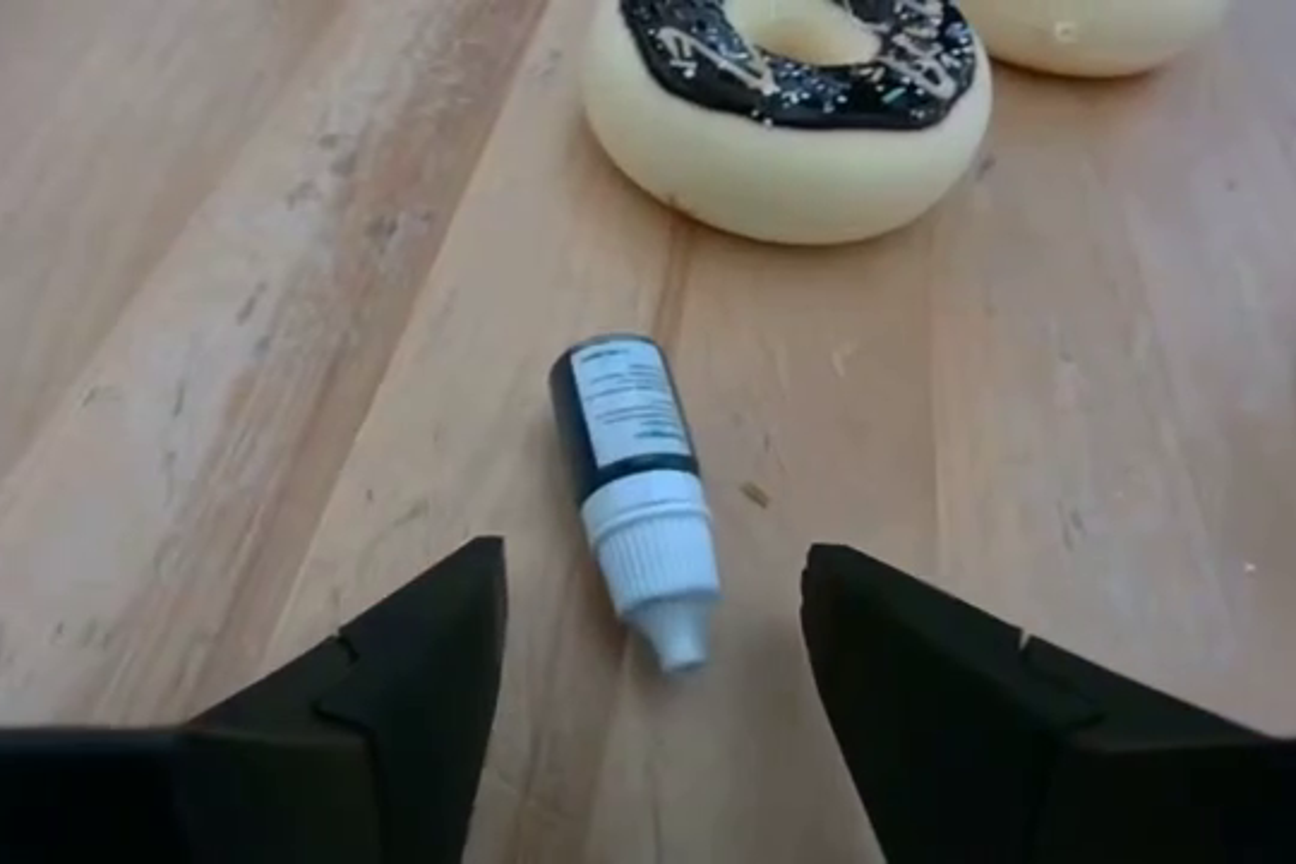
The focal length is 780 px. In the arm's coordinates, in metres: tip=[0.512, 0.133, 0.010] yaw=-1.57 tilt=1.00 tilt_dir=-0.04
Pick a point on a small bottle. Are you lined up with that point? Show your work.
Small bottle: at (627, 442)
Where the gripper would land if it went straight down: (648, 567)
Error right in the picture ≈ -0.004 m
Error up in the picture ≈ 0.013 m
Picture right, in the arm's axes = (cos(yaw), sin(yaw)) = (cos(-1.57), sin(-1.57)) = (0.001, -1.000)
Picture up, in the arm's axes = (-sin(yaw), cos(yaw)) = (1.000, 0.001)
Move = error right × picture right + error up × picture up = -0.004 × (0.001, -1.000) + 0.013 × (1.000, 0.001) = (0.013, 0.004) m
New position = tip + move = (0.512, 0.133) + (0.013, 0.004) = (0.525, 0.137) m
Distance to move = √(0.013² + 0.004²) = 0.014 m
Lined up (within 0.02 m)? 0.014 < 0.02, so yes
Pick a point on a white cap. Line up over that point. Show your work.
White cap: at (644, 514)
Where the gripper would land if it went straight down: (648, 567)
Error right in the picture ≈ -0.002 m
Error up in the picture ≈ 0.003 m
Picture right, in the arm's axes = (cos(yaw), sin(yaw)) = (cos(-1.57), sin(-1.57)) = (0.001, -1.000)
Picture up, in the arm's axes = (-sin(yaw), cos(yaw)) = (1.000, 0.001)
Move = error right × picture right + error up × picture up = -0.002 × (0.001, -1.000) + 0.003 × (1.000, 0.001) = (0.003, 0.002) m
New position = tip + move = (0.512, 0.133) + (0.003, 0.002) = (0.515, 0.135) m
Distance to move = √(0.003² + 0.002²) = 0.004 m
Lined up already (within 0.02 m)? 0.004 < 0.02, so yes
